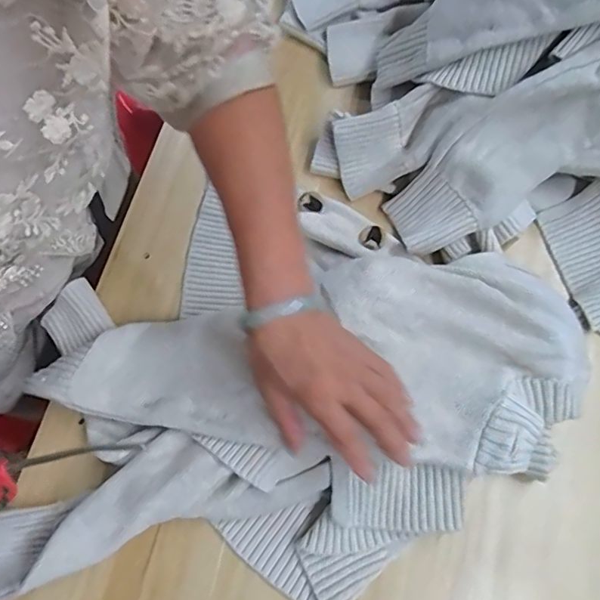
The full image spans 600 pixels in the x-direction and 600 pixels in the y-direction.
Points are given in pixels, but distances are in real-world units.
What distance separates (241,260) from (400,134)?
0.26 metres

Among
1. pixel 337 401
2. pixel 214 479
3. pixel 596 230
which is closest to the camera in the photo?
pixel 337 401

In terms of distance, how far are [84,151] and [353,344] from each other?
0.770ft

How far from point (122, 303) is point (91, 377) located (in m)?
0.10

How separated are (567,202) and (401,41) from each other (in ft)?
0.82

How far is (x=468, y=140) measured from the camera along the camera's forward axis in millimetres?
498

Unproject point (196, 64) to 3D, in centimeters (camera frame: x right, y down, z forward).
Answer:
(-7.0, -15.8, 34.4)

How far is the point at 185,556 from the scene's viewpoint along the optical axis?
454 mm

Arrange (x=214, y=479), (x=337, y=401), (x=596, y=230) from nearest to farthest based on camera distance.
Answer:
(x=337, y=401) < (x=214, y=479) < (x=596, y=230)

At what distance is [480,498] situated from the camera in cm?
48.5

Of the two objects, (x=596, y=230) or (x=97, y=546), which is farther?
(x=596, y=230)

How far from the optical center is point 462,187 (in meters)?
0.52

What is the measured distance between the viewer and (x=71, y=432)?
483 millimetres

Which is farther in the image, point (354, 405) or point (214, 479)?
point (214, 479)

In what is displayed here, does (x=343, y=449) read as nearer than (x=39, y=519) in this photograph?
Yes

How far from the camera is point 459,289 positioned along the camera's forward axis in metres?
0.45

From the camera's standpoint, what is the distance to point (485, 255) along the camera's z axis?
51.2cm

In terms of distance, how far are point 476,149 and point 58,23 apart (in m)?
0.39

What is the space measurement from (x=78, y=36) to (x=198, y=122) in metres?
0.14

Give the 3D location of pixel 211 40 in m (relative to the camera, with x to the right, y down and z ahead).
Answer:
(-0.057, -0.167, 0.329)

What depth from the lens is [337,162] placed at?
0.57m

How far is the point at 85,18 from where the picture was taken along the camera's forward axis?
0.23m

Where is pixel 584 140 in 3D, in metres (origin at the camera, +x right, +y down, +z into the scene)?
(0.278, -0.157, 0.517)
